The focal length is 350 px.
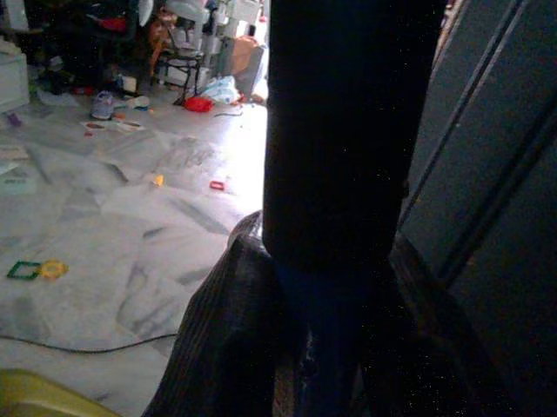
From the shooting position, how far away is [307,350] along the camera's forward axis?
68 millimetres

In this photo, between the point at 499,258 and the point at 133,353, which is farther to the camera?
the point at 133,353

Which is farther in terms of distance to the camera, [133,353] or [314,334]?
[133,353]

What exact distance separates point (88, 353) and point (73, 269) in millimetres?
320

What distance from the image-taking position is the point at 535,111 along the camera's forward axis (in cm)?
27.5

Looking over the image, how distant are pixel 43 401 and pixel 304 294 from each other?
2.115ft

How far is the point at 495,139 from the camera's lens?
29.3cm

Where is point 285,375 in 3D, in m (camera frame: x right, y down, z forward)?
(0.001, 0.035, 0.072)

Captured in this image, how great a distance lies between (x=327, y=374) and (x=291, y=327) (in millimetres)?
14

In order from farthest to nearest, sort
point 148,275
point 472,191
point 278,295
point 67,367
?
1. point 148,275
2. point 67,367
3. point 472,191
4. point 278,295

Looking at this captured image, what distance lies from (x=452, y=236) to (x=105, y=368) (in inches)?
34.44

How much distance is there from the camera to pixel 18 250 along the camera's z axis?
1117mm

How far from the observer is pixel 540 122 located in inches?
10.91

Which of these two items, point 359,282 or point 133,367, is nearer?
point 359,282

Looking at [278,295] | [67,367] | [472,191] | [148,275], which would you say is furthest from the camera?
[148,275]

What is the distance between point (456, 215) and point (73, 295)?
3.477 ft

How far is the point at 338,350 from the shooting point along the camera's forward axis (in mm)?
68

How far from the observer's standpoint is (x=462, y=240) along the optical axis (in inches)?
13.27

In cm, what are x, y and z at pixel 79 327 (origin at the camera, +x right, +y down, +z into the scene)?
(-53.0, 32.6, 94.4)

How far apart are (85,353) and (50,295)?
0.229 metres

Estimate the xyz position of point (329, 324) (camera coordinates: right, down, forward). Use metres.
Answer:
(0.009, 0.022, 0.065)

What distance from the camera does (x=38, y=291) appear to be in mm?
1008

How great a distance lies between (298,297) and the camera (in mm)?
64
